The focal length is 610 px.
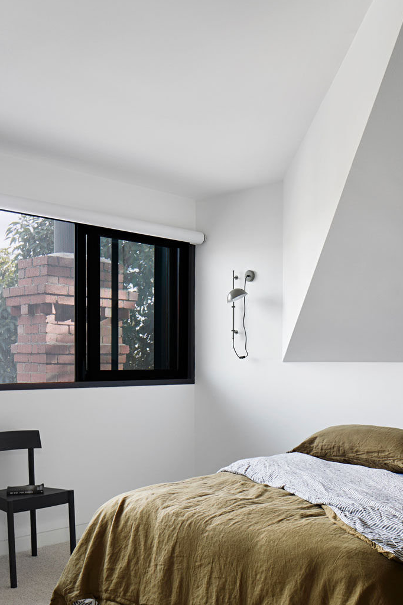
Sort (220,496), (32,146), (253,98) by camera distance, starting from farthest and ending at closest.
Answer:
(32,146) → (253,98) → (220,496)

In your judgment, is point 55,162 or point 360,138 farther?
point 55,162

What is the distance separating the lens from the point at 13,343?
3.77 metres

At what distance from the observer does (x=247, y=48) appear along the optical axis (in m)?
2.53

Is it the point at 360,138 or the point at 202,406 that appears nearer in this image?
the point at 360,138

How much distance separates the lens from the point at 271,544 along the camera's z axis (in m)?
1.97

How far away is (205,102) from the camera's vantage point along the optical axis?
3.04 meters

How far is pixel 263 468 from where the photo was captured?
2887 millimetres

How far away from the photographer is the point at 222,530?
83.3 inches

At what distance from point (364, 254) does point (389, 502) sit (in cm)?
134

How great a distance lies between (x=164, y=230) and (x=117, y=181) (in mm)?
478

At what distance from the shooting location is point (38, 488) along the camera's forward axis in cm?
323

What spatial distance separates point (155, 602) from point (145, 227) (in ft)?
8.80

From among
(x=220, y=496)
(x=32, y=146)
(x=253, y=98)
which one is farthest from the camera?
(x=32, y=146)

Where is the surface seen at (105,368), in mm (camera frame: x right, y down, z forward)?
(-666, 459, 4170)

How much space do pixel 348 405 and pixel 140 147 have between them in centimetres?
203

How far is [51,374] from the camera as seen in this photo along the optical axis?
3931 millimetres

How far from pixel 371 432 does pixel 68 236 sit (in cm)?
230

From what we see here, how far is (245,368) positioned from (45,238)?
1671mm

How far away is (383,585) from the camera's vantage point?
1.69 metres

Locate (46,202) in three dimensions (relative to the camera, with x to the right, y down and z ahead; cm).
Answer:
(-97, -62, 376)

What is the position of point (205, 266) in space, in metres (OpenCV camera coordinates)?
(0.03, -0.28, 4.71)

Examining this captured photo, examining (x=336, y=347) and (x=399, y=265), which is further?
(x=336, y=347)
